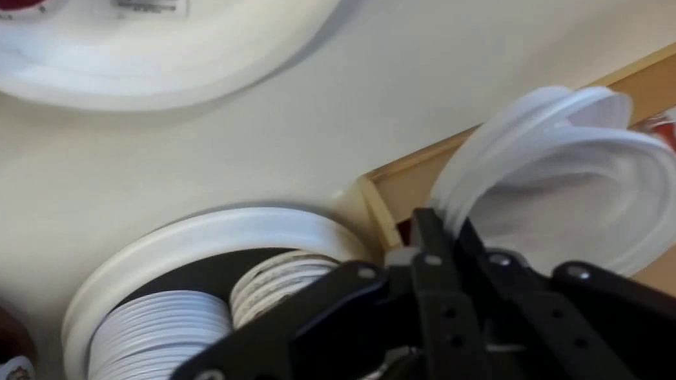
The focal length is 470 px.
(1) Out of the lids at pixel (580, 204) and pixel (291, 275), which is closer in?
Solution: lids at pixel (580, 204)
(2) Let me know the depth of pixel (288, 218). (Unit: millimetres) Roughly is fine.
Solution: 305
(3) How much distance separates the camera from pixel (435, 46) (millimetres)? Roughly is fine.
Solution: 281
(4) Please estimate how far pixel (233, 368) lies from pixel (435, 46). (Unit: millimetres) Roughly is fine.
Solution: 240
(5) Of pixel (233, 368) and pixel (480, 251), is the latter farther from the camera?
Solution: yes
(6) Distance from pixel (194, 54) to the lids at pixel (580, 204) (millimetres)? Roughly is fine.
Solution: 183
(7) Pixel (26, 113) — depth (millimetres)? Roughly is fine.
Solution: 232
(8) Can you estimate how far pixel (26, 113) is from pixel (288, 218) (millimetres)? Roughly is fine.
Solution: 150
